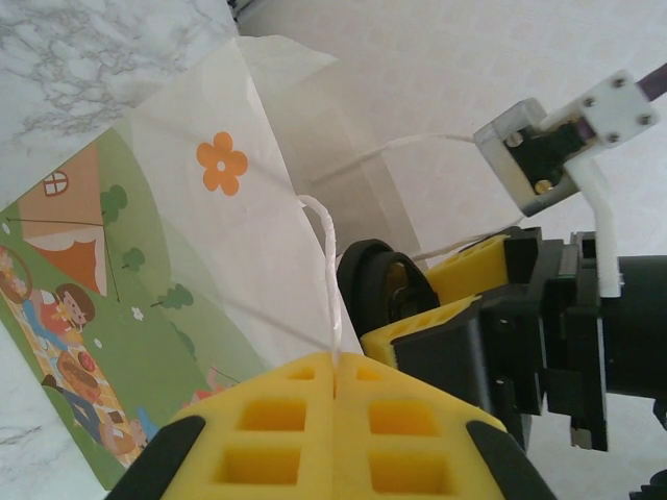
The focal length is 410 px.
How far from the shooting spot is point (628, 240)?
0.539 m

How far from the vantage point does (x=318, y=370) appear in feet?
0.268

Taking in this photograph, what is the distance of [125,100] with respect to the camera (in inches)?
17.08

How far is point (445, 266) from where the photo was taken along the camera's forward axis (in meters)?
0.244

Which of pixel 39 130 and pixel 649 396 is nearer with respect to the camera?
pixel 649 396

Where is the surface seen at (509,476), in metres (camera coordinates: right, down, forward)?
(0.023, 0.029, 0.052)

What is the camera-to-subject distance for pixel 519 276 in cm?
22.3

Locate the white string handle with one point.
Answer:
(328, 260)

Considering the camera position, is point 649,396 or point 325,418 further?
point 649,396

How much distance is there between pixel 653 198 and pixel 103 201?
2.020 feet

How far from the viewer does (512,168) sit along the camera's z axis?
0.506 feet

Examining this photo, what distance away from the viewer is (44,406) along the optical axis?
0.293m

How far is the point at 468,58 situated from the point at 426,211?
0.760ft

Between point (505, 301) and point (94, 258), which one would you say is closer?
point (505, 301)

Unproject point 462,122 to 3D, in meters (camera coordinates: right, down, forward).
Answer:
(0.194, -0.188, 0.607)

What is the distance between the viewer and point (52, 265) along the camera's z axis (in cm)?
23.9

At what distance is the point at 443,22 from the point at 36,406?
2.151ft

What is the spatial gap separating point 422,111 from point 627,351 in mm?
544
